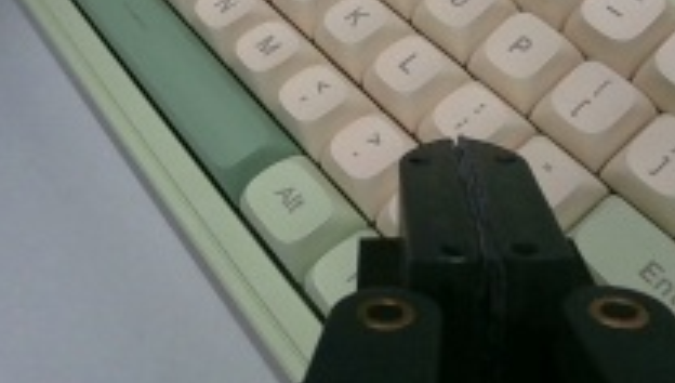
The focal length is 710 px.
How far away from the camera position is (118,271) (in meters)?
0.177

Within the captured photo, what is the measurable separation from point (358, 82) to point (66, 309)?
89 millimetres

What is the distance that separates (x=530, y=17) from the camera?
0.470 ft

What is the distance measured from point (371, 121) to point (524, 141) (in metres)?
0.031

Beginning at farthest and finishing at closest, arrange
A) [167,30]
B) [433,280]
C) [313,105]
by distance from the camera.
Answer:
1. [167,30]
2. [313,105]
3. [433,280]

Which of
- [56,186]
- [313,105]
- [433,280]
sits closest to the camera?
[433,280]

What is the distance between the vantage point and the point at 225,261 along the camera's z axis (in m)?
0.147

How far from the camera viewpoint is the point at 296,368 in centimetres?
13.1

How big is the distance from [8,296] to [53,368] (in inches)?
0.99

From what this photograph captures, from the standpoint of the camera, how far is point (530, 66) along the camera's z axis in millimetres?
138

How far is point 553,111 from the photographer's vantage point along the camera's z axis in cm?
13.3

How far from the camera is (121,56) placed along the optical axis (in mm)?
177

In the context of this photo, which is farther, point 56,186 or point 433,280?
point 56,186

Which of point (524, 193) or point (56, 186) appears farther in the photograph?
point (56, 186)

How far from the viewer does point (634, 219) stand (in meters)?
0.120

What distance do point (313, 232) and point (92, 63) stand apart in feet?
0.271

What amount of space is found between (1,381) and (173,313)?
43mm

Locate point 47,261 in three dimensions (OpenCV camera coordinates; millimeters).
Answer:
(-72, 17, 184)

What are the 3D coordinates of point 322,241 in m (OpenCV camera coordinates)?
(-0.002, 0.009, 0.135)

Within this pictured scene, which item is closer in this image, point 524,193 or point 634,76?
point 524,193

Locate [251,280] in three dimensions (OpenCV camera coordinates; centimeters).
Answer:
(-1.6, 1.7, 14.1)

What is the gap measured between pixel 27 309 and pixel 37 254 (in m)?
0.015

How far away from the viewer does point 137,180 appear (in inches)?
7.43
